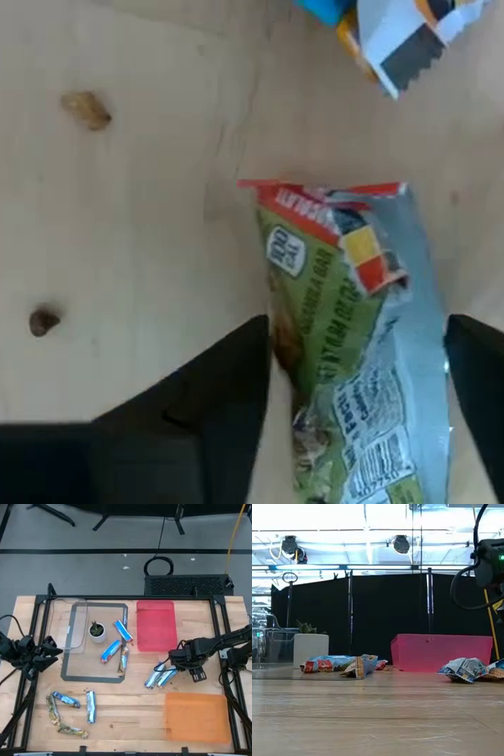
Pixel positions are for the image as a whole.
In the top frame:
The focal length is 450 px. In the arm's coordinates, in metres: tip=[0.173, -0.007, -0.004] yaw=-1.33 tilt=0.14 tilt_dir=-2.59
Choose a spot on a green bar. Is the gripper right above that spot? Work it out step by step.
Green bar: pixel (349, 349)
Going straight down, the gripper lands at: (360, 332)
Error right in the image: about -0.005 m
Error up in the image: about 0.010 m (as if seen from straight overhead; perspective puts the point's pixel below the landing spot)
Image right, in the arm's axes = (cos(yaw), sin(yaw)) = (cos(-1.33), sin(-1.33)) = (0.238, -0.971)
Image up, in the arm's axes = (-sin(yaw), cos(yaw)) = (0.971, 0.238)
Move = error right * image right + error up * image up = -0.005 * (0.238, -0.971) + 0.010 * (0.971, 0.238) = (0.009, 0.007) m
Goal = tip + move = (0.173, -0.007) + (0.009, 0.007) = (0.182, 0.000) m
Length of the move = sqrt(0.009^2 + 0.007^2) = 0.011 m
Lined up (within 0.02 m)? 0.011 < 0.02, so yes
